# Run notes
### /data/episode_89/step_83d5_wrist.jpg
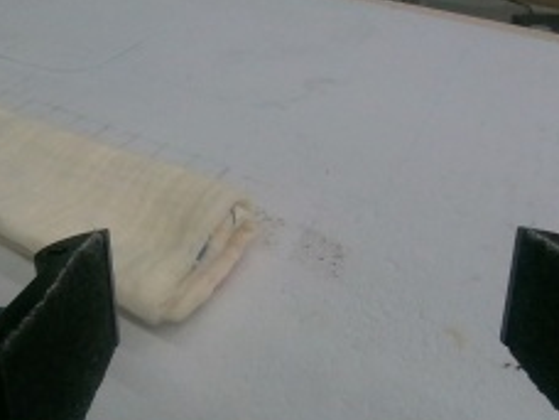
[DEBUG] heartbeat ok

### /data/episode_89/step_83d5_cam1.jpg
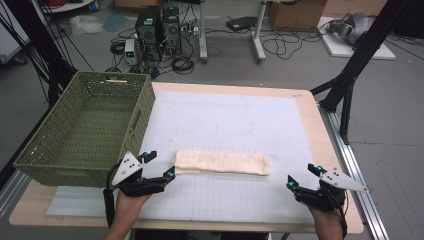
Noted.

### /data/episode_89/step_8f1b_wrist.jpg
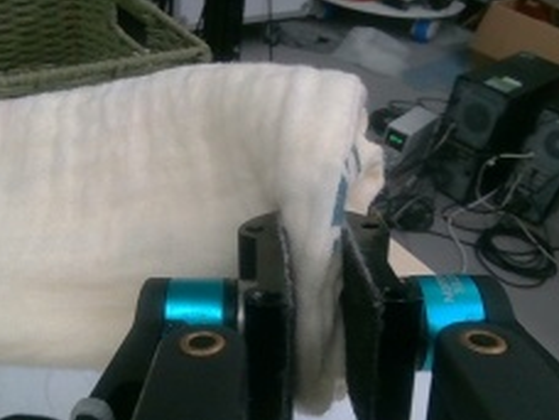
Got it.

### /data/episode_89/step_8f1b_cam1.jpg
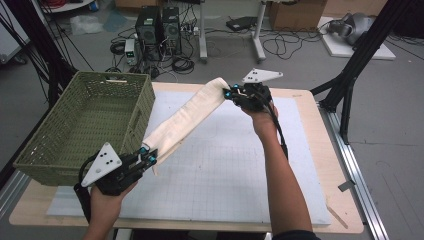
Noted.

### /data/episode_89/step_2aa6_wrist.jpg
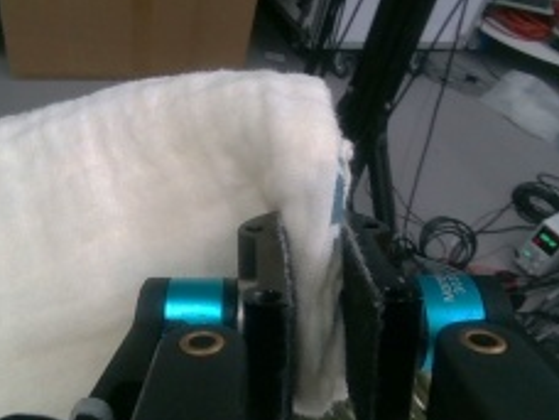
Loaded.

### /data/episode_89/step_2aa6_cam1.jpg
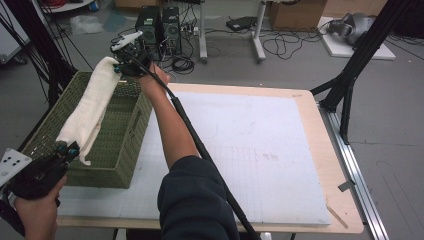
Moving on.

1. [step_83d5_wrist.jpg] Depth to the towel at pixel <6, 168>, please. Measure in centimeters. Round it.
Approximately 23 cm.
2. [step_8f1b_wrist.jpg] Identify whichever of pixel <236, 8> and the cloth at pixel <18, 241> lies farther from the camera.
The farther one is pixel <236, 8>.
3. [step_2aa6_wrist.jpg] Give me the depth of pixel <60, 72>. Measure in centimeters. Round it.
Approximately 167 cm.
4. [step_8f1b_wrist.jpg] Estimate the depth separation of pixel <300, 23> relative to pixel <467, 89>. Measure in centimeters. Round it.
Roughly 123 cm farther from the camera.
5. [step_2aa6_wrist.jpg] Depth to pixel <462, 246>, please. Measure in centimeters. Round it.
That's 146 cm.
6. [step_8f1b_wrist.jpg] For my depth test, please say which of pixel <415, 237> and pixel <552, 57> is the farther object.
I'd go with pixel <552, 57>.
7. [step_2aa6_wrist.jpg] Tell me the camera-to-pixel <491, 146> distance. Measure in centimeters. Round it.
Depth: 195 cm.
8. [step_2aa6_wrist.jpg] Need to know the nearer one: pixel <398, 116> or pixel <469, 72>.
Pixel <398, 116> sits closer.
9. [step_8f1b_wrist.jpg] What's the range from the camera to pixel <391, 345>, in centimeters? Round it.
Roughly 8 cm.
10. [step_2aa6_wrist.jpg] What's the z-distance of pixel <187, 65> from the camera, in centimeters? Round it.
I'd estimate 184 cm.
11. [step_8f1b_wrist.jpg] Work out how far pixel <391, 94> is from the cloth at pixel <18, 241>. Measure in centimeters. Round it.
roughly 224 cm
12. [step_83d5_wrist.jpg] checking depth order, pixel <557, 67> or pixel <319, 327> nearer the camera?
Pixel <319, 327>, I think.
